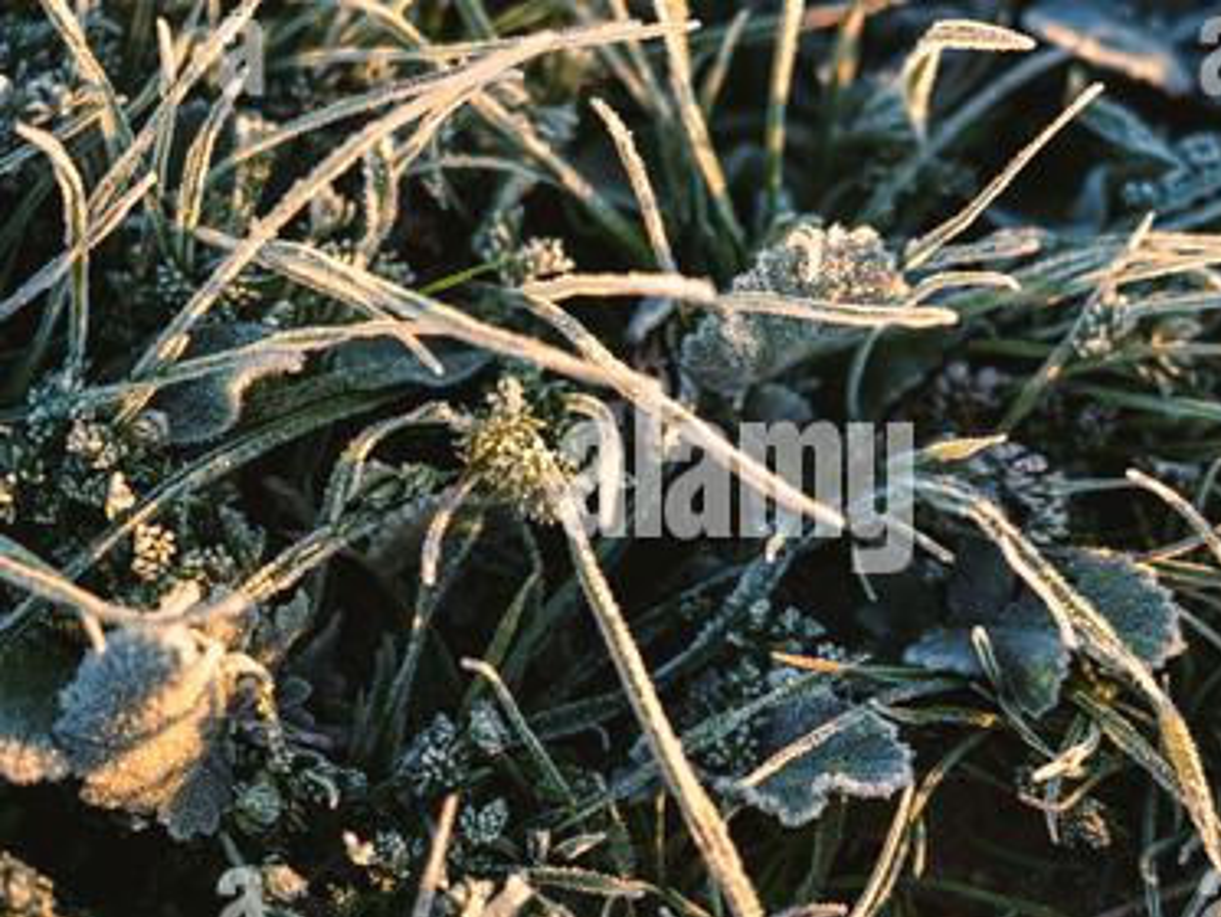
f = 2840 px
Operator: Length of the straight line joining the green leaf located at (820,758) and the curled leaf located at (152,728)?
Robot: 10.2 centimetres
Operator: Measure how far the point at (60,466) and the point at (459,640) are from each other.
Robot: 7.1 centimetres
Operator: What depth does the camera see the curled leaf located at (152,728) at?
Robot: 40.8 centimetres
